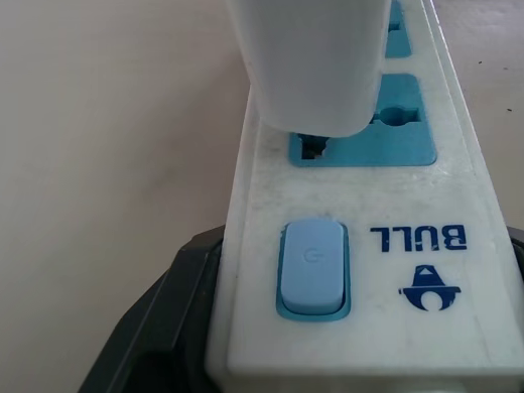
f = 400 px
Tell me the width of the switch in the real world. Use cm.

1.1 centimeters

Work out whether the blue socket or the white charger is the more distant one.

the blue socket

How far is the switch from where the picture was taken (cm)?

7.1 centimeters

